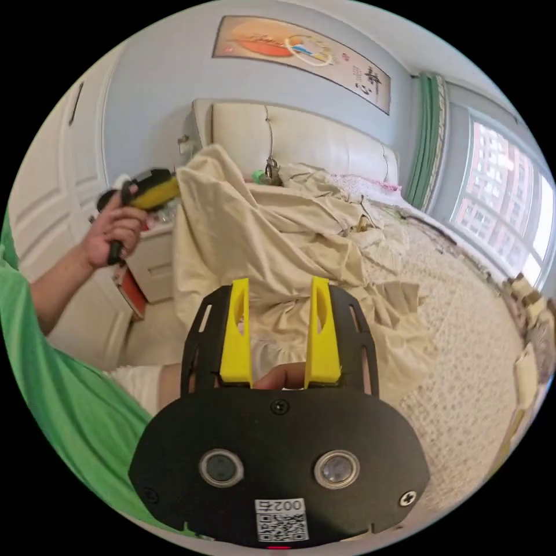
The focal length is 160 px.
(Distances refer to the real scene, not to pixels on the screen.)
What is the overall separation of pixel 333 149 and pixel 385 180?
0.84 metres

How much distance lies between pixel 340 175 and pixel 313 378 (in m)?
1.48

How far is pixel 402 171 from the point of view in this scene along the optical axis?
156.2 centimetres

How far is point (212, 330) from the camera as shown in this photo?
0.248ft

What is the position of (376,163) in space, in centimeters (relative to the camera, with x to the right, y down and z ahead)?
(99.9, -121.6, 122.9)

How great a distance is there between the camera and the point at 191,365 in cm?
6.1

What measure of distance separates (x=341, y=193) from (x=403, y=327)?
506 millimetres

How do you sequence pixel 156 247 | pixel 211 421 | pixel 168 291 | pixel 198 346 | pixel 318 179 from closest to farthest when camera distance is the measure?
pixel 211 421 < pixel 198 346 < pixel 318 179 < pixel 156 247 < pixel 168 291

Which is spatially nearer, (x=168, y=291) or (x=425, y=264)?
(x=425, y=264)

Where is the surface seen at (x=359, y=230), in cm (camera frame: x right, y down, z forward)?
(27.2, -17.3, 49.7)

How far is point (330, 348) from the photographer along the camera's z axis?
69 millimetres

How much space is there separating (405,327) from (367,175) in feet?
5.21

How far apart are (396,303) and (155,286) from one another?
1.24 meters

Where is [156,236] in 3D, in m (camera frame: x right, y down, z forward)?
(-0.669, -0.246, 0.714)

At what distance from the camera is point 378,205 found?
41.39 inches

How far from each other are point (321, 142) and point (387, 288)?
123.8 centimetres

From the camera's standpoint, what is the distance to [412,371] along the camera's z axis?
20.1 cm

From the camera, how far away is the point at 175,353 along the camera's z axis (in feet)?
2.63

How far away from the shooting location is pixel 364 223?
0.52m

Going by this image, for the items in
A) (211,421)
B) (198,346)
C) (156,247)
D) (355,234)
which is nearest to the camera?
(211,421)

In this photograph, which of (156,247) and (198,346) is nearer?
(198,346)

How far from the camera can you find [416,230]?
0.82 meters

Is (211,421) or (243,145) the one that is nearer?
(211,421)
